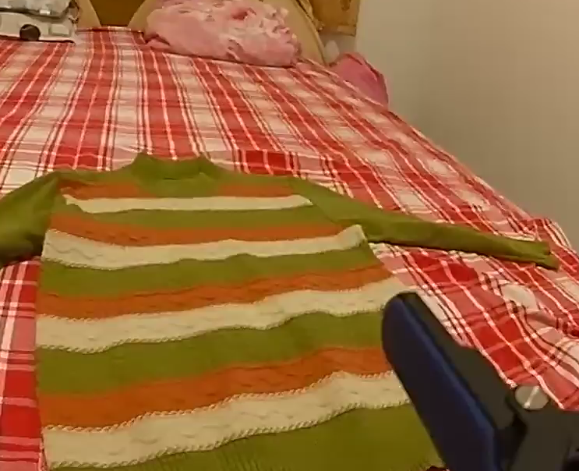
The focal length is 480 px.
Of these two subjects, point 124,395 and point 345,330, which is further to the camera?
point 345,330

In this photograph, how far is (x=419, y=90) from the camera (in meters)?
2.44

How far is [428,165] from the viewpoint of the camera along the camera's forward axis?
1014 mm

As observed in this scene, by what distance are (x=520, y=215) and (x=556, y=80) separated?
1.05 m

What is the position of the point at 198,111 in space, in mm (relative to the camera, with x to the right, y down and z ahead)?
(-199, -274, 1014)

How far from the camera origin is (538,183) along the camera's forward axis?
1739 mm

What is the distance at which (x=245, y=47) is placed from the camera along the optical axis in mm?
1559

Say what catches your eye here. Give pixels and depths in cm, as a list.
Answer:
- small knit sweater (217, 331): 43.6 cm
- patterned grey pillow (25, 1): 136.1 cm

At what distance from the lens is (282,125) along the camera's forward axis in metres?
1.04

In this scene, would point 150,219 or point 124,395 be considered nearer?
point 124,395

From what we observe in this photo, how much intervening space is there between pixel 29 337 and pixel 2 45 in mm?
1329

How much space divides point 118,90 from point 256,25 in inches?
29.58

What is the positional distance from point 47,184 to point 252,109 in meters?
0.62

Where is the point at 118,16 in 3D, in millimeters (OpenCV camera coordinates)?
(-694, -914, 1749)

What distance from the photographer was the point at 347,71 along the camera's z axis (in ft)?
6.60

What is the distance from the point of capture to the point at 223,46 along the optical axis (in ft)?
5.06

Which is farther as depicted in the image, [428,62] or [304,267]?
[428,62]

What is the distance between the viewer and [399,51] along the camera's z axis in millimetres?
2299
